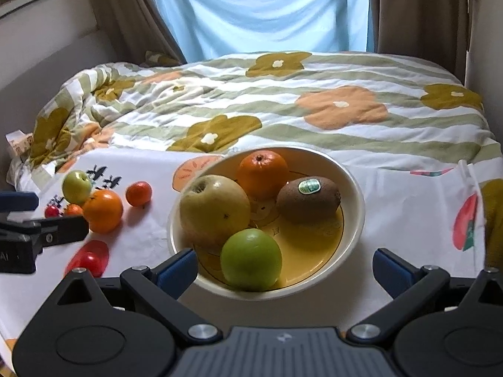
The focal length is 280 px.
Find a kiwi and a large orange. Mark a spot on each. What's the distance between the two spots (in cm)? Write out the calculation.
Kiwi: at (309, 199), depth ≈ 26.5 cm
Large orange: at (102, 209), depth ≈ 29.9 cm
Difference in the image plane ≈ 25.5 cm
Depth difference = 29.9 − 26.5 = 3.4 cm
Distance = √(difference in the image plane² + depth difference²) = √(25.5² + 3.4²) = 25.7 cm
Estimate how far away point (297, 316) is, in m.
0.219
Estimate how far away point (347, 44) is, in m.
1.411
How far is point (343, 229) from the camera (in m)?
0.269
